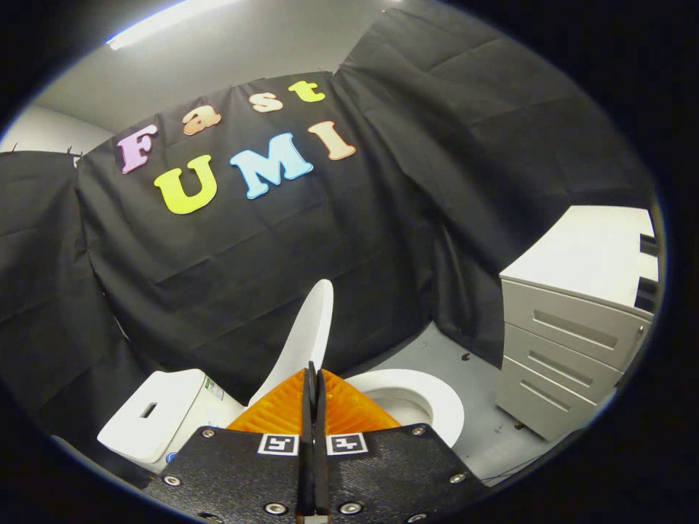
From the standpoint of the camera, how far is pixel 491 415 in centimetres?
52.8

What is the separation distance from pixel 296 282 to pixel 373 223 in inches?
20.00

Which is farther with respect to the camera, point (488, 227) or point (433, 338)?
point (433, 338)

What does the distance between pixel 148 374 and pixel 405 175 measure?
169.0cm

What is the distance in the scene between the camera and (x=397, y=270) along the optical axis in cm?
125.1

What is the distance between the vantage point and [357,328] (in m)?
1.156

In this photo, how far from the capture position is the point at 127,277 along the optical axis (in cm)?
73.6

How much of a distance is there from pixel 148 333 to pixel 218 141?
1.146m

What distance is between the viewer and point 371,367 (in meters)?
1.059

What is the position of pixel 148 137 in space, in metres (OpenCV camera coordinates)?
(-1.087, -0.843, 0.798)

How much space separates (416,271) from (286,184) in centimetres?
85.5

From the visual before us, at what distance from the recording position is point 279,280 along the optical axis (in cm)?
103.1

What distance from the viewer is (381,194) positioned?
1.219m

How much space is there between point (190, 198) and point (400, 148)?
107.6cm

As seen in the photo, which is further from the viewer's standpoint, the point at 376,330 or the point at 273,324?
the point at 376,330

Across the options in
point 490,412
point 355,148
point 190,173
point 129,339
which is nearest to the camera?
point 490,412

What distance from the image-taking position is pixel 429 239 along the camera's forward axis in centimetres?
124.2

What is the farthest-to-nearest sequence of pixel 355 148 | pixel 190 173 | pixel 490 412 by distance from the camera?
pixel 355 148 > pixel 190 173 > pixel 490 412

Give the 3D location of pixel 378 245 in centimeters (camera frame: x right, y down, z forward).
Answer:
(15.2, -9.6, 121.4)

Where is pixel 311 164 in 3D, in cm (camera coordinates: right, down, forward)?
(-18.0, -57.2, 110.6)

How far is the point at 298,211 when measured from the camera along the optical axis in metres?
1.072

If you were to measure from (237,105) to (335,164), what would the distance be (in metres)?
0.729
